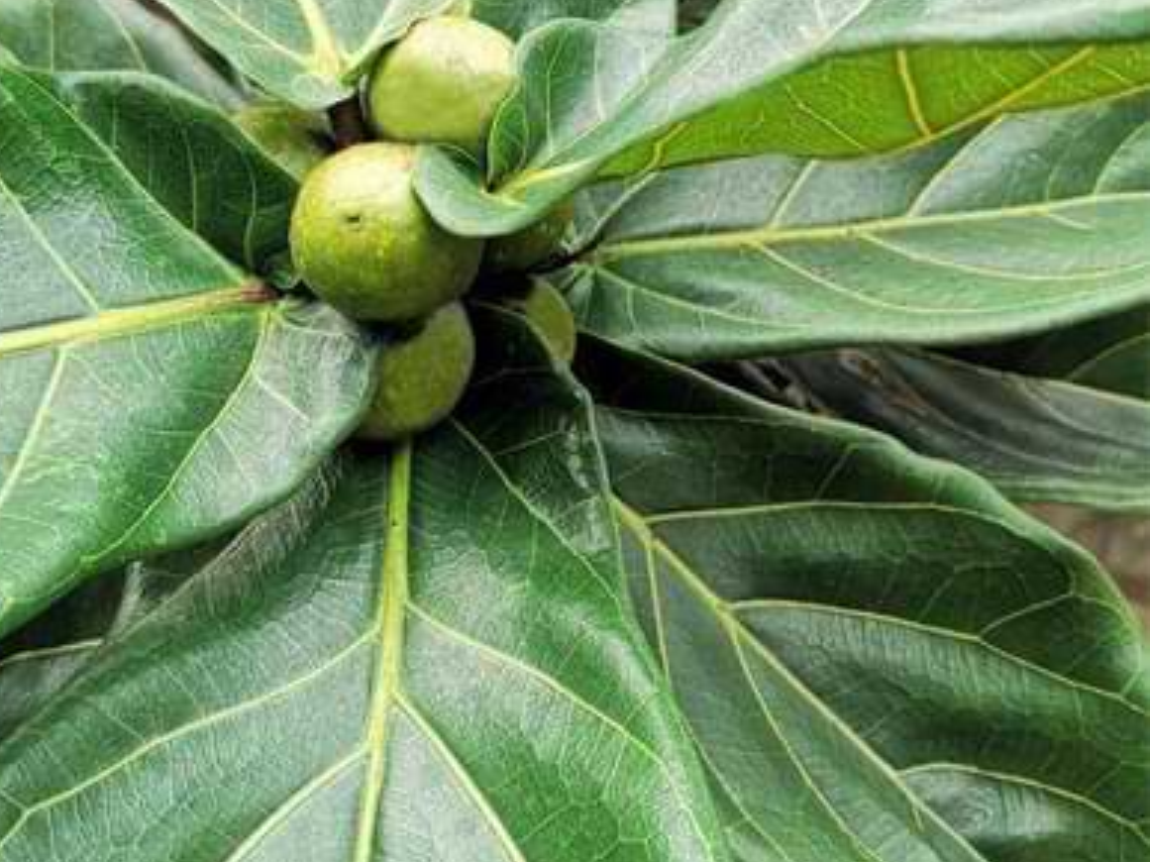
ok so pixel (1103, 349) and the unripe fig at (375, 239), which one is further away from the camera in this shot pixel (1103, 349)
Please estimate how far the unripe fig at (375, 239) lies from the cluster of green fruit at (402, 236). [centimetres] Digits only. 0.5
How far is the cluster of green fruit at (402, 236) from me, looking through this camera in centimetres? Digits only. 56.6
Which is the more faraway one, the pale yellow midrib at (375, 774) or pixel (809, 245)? pixel (809, 245)
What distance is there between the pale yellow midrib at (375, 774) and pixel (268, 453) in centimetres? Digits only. 6.7
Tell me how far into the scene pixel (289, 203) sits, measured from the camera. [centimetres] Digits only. 59.5
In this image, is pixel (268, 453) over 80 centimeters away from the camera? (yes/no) no
